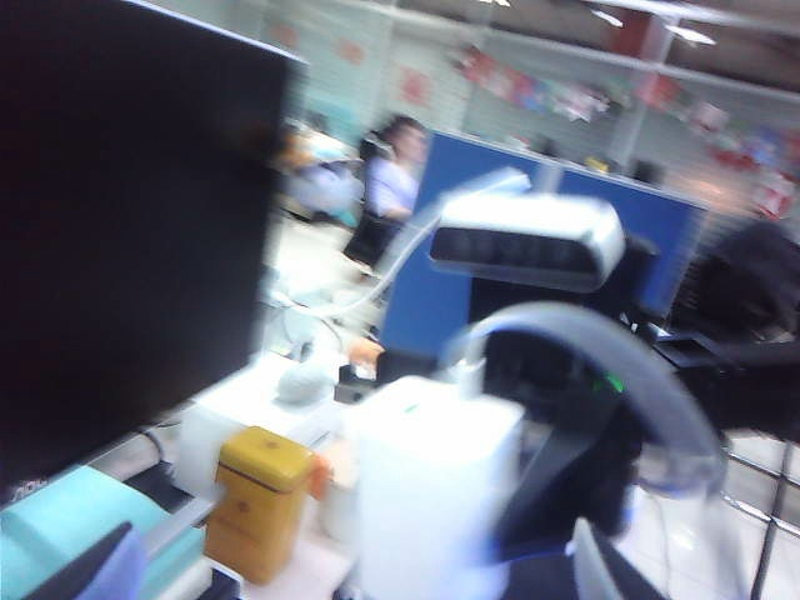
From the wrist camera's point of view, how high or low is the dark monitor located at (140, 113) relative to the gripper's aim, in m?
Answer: 0.008 m up.
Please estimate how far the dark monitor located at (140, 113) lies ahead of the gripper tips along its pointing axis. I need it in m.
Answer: 0.312 m.
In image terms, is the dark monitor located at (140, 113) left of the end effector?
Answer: Yes.
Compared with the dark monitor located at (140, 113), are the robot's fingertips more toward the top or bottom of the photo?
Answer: Bottom.
